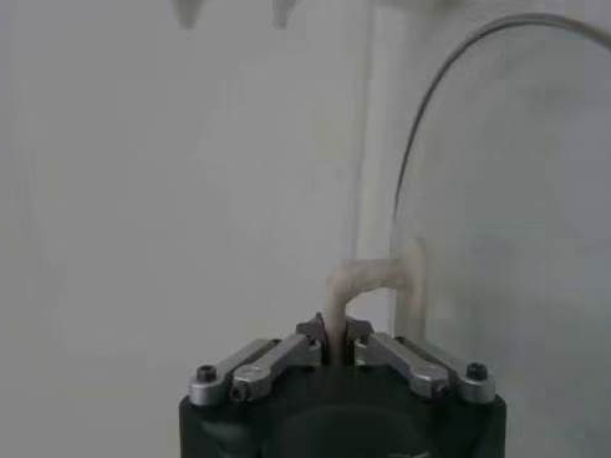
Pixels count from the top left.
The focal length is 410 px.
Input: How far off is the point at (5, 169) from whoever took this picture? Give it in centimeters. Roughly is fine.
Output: 50
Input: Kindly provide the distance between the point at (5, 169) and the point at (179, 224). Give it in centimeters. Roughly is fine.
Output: 22
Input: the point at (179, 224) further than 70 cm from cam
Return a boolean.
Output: False
